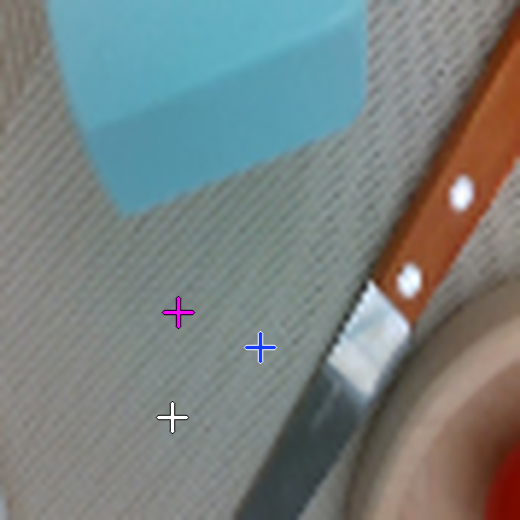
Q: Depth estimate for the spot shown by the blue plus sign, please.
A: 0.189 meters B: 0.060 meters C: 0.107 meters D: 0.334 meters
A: A
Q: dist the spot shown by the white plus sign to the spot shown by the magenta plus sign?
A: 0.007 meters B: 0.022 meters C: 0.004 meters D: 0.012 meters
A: B
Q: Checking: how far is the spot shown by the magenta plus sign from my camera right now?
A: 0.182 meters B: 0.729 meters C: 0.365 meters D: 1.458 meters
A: A
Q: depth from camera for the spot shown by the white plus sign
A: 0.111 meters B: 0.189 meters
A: B
